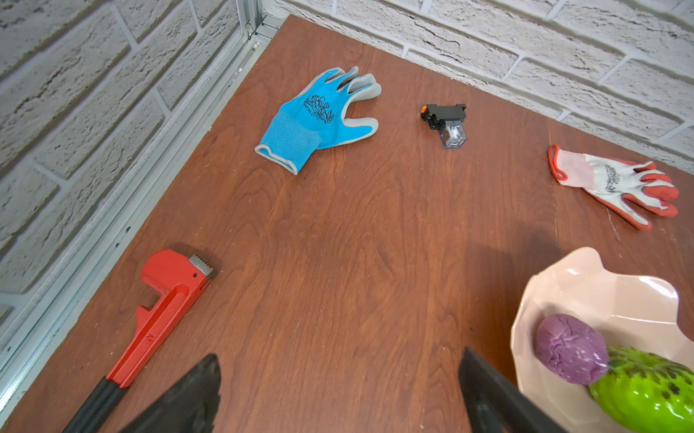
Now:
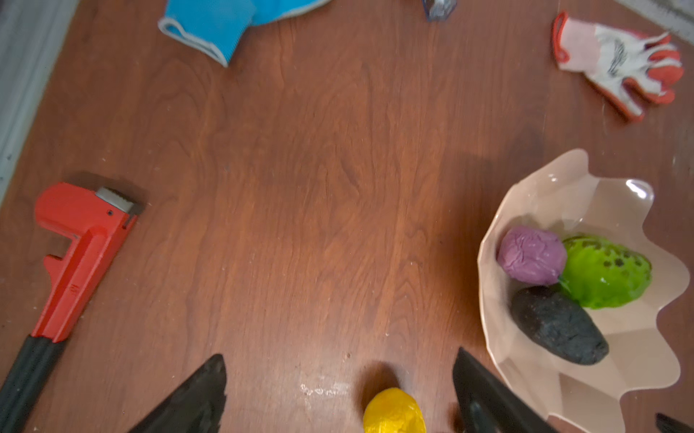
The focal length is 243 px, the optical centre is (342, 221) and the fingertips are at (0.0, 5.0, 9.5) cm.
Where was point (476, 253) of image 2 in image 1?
[508, 343]
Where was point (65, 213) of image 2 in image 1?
[163, 272]
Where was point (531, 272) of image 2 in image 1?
[570, 366]
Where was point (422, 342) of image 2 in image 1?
out of view
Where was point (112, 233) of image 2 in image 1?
[191, 292]
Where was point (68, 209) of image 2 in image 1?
[166, 269]
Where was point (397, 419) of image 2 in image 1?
out of view
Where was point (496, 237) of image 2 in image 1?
[527, 326]
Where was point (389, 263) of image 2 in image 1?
[422, 345]
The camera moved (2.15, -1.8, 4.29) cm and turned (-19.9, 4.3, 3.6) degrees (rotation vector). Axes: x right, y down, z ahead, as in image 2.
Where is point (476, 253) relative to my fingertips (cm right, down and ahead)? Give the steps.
In image 1: (508, 343)
Lens distortion: small, but non-square pixels can throw off triangulation
Estimated depth ~ 28.8 cm
Right of the camera ~ 15.9 cm
Down from the camera ~ 3.6 cm
From the fingertips = (right, down, depth) - fingertips = (15.9, 3.6, 28.8) - (0.0, 5.0, 9.5) = (15.9, -1.4, 19.3) cm
Would closing now pinch that exact spot? no
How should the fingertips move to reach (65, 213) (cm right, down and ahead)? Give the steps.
In image 1: (163, 272)
Lens distortion: small
Corrected for the turn = (163, 272) rotated by (19.9, -4.3, -3.6) degrees = (138, 199)
Disparity in x = 138 - 65 = 73 px
Pixels from centre = 138 - 342 = -204 px
Depth = (focal length * move right - pixels from centre * move ahead) / disparity = (243 * 2.15 - (-204) * 4.29) / 73 = (522.45 - (-875.16)) / 73 = 1397.61 / 73 = 19.1 cm
Right of the camera = (x - centre x) * depth / focal length = (65 - 342) * 19.1 / 243 = -21.8 cm
Down from the camera = (y - centre y) * depth / focal length = (213 - 221) * 19.1 / 243 = -0.6 cm
From the fingertips = (right, down, depth) - fingertips = (-21.8, -0.6, 19.1) - (0.0, 5.0, 9.5) = (-21.8, -5.6, 9.6) cm
Would closing now pinch that exact spot? no
